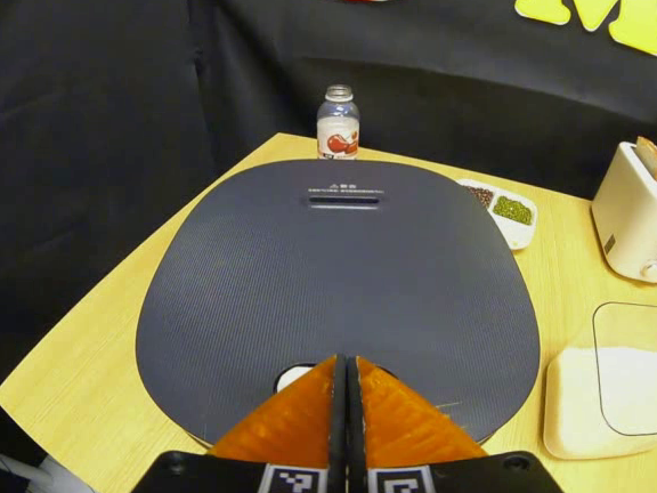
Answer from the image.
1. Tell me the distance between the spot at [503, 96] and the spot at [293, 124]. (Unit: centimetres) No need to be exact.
46 cm
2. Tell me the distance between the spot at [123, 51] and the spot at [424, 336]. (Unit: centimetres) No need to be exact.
79 cm
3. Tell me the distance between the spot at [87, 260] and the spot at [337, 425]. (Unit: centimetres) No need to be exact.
88 cm
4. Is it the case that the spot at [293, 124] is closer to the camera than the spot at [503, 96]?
No
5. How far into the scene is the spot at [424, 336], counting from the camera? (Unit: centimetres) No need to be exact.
17 cm
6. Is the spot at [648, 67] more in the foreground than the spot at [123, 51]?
Yes
